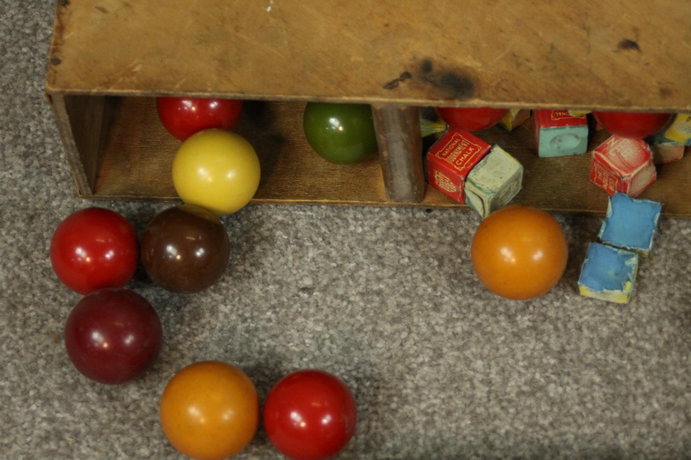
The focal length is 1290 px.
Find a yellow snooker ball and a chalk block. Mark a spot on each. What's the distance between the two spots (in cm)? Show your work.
Yellow snooker ball: at (216, 171), depth ≈ 66.3 cm
Chalk block: at (454, 161), depth ≈ 67.5 cm
Gap across the image ≈ 12.3 cm
Depth gap = 67.5 - 66.3 = 1.2 cm
Total distance = sqrt(gap across the image^2 + depth gap^2) = sqrt(12.3^2 + 1.2^2) = 12.4 cm
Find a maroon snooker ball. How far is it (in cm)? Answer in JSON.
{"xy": [113, 335], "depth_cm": 62.9}
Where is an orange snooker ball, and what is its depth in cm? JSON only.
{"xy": [519, 252], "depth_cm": 64.0}
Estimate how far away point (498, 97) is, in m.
0.605
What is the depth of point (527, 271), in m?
0.642
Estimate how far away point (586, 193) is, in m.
0.699
